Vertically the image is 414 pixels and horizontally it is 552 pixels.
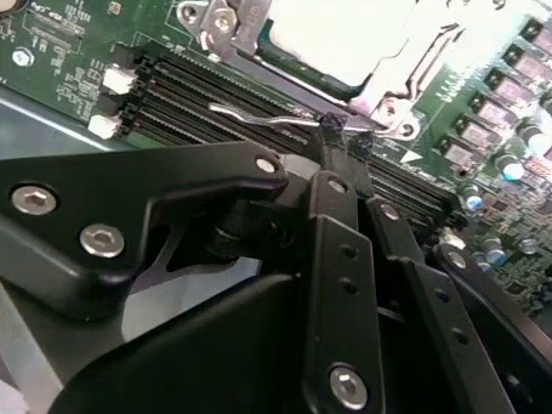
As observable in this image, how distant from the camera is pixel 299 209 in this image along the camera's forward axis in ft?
0.369

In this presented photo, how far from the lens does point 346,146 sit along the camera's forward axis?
0.491ft

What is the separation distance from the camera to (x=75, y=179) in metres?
0.082

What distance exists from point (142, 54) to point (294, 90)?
56 mm

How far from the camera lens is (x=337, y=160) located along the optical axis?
139 millimetres

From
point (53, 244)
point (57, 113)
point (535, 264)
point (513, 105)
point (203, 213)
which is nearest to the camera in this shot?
point (53, 244)

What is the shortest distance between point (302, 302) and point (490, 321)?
0.049 metres

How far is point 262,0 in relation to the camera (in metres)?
0.161

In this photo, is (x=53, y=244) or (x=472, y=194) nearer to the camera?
(x=53, y=244)

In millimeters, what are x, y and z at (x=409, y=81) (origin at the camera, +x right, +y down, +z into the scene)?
(50, -46, 175)

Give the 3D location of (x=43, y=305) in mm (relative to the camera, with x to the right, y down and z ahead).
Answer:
(-34, 14, 72)

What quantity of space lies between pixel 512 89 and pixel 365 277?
122mm

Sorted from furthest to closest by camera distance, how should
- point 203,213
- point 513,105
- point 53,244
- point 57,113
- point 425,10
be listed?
point 57,113 > point 513,105 > point 425,10 > point 203,213 > point 53,244

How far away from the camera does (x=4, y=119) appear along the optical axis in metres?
0.186

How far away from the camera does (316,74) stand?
17.7 centimetres

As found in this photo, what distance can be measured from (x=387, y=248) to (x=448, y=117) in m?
0.100

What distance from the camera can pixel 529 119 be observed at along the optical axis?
0.598 ft

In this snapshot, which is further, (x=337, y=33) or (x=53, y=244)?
(x=337, y=33)

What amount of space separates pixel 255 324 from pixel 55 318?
29 mm

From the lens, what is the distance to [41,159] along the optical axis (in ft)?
0.269

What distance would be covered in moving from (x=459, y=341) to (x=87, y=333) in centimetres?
5.9

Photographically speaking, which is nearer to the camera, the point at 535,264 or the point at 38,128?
the point at 38,128

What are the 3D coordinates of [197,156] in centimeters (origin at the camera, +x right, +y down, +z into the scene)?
(-1.7, -1.1, 10.3)
